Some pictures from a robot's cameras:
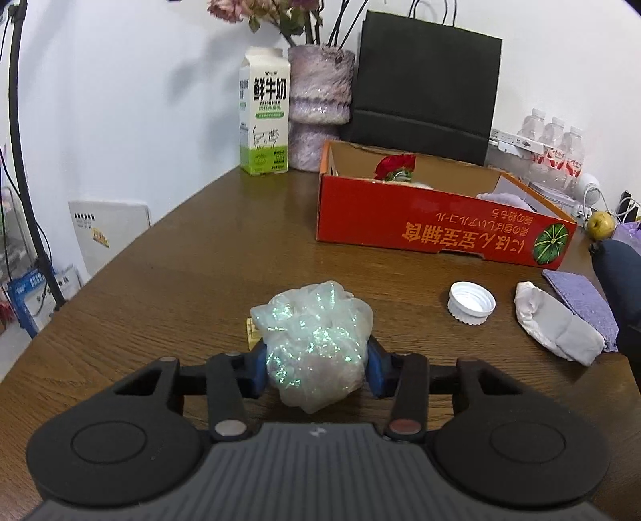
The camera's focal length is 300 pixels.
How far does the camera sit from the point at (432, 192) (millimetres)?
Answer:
261 millimeters.
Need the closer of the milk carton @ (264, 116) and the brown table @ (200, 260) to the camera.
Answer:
The brown table.
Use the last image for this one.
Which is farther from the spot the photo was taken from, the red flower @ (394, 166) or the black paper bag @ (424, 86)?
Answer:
The black paper bag.
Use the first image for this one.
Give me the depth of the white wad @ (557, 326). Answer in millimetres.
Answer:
192 millimeters.
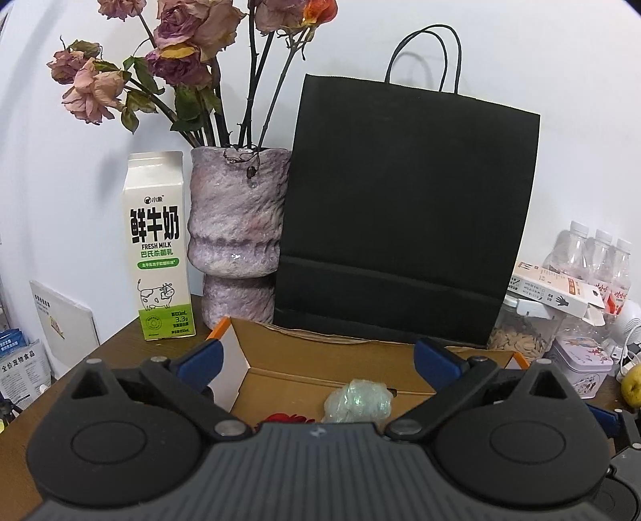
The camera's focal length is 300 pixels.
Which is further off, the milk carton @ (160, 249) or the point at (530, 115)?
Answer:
The milk carton @ (160, 249).
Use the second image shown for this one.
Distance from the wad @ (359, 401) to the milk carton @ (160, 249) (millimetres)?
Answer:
262 millimeters.
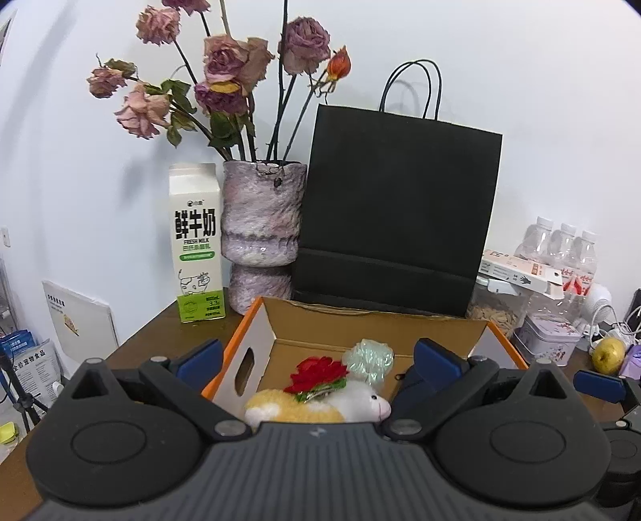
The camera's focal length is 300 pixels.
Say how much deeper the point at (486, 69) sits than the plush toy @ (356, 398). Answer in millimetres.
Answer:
110 millimeters.
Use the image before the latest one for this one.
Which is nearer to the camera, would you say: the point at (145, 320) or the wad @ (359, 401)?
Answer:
The wad @ (359, 401).
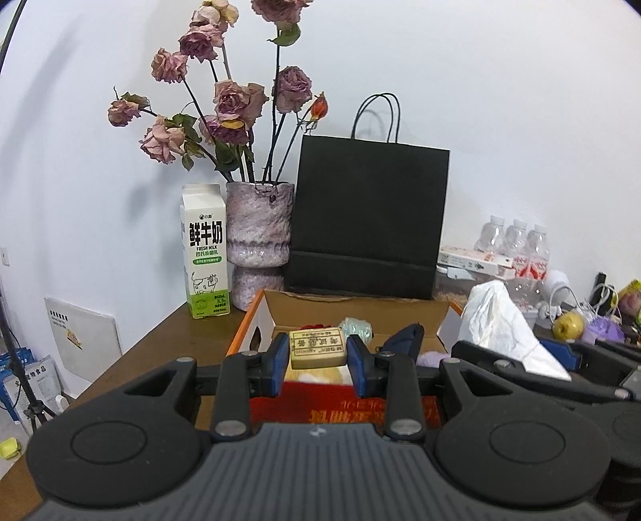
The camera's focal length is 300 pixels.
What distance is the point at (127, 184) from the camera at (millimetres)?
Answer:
619 millimeters.
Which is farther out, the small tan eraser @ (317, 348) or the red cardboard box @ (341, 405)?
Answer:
The red cardboard box.
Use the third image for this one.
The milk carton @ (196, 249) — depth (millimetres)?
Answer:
390 millimeters.
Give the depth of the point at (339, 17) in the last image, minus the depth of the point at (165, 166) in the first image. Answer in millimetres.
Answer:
-216 millimeters.
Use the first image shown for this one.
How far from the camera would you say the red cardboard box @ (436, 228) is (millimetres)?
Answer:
283 millimeters.
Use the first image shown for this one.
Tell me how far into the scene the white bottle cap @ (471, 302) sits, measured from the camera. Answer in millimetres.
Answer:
210 millimeters.
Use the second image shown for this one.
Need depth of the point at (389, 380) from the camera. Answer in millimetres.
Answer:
300 millimeters.
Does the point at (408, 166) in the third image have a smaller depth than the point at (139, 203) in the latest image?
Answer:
Yes.
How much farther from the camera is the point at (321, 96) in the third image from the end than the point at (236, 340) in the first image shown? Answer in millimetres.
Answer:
79 millimeters.
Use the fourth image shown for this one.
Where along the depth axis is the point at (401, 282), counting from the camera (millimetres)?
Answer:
494 millimeters.
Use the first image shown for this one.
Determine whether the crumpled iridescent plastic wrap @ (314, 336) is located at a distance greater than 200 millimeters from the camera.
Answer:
No.
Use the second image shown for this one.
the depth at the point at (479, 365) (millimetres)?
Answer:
88 millimeters.
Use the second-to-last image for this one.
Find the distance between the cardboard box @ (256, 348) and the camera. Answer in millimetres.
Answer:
329 millimeters.
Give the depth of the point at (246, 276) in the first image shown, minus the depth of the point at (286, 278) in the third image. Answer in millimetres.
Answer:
-209 millimeters.
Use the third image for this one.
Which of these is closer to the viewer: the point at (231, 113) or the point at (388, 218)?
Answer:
The point at (231, 113).
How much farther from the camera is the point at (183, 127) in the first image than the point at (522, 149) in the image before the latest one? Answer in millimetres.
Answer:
228 millimeters.
